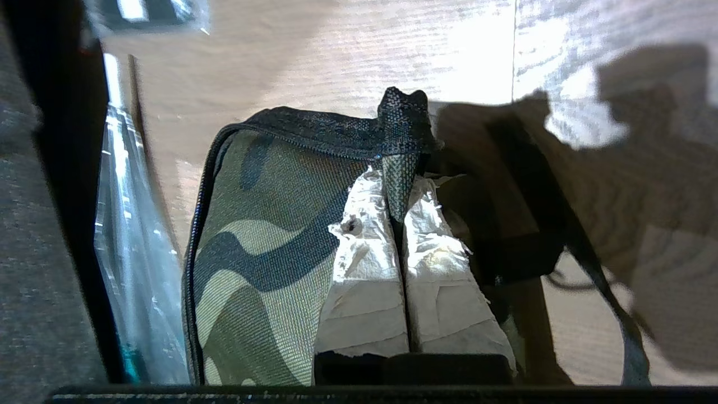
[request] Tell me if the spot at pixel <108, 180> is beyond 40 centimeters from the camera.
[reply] yes
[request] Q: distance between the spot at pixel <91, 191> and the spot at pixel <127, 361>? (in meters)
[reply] 0.275 meters
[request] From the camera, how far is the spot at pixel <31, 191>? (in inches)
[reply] 18.1 inches
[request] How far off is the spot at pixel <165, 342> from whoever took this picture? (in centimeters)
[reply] 56.5 centimeters
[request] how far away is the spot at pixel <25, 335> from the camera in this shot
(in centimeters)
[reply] 46.6 centimeters
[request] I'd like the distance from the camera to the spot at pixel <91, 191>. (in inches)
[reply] 20.5 inches
